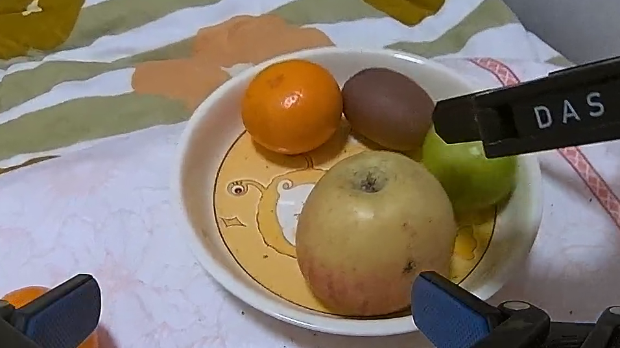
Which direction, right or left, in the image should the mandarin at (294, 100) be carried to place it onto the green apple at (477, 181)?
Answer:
right
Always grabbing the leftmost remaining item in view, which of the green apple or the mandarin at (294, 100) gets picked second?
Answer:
the green apple
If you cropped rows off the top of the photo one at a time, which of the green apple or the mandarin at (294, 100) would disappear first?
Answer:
the mandarin
